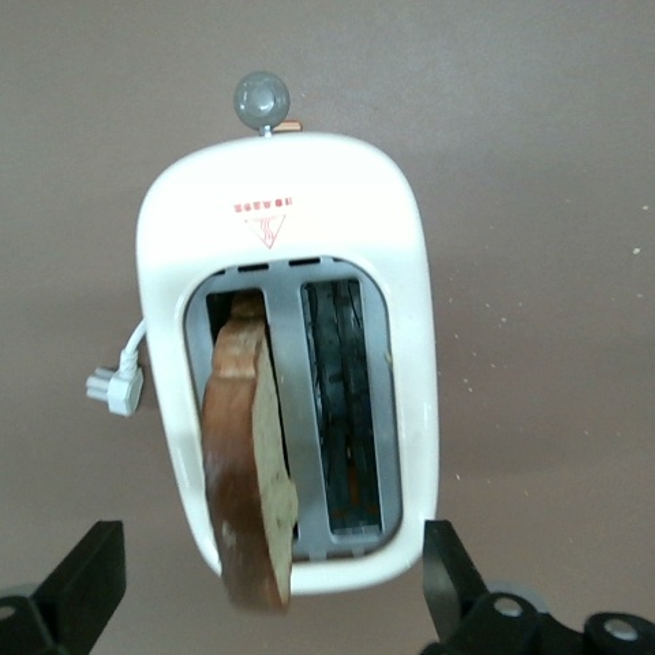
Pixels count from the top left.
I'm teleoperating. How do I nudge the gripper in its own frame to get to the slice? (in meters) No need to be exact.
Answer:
0.01 m left, 0.01 m up and 0.01 m forward.
